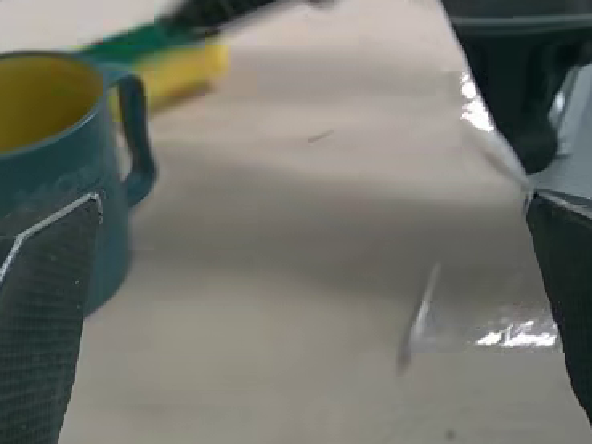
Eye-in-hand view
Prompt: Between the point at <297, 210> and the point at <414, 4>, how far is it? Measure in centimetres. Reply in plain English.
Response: Straight-line distance, the point at <414, 4> to the point at <297, 210>: 28.1 cm.

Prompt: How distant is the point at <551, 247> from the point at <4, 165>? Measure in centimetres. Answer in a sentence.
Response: Going straight from the point at <4, 165> to the point at <551, 247> covers 18.5 cm.

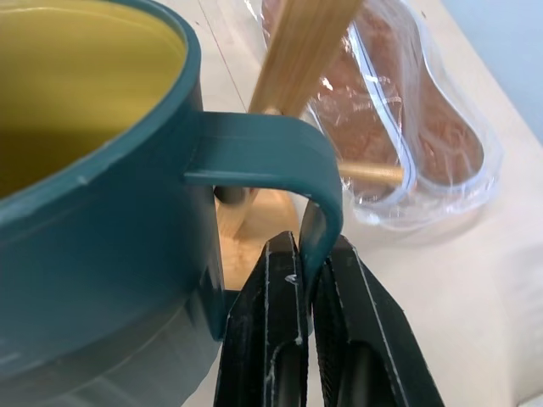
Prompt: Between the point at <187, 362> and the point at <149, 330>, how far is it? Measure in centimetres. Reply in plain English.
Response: Straight-line distance, the point at <149, 330> to the point at <187, 362>: 2.9 cm.

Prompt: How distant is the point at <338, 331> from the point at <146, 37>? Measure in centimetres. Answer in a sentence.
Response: Going straight from the point at <146, 37> to the point at <338, 331> covers 7.1 cm.

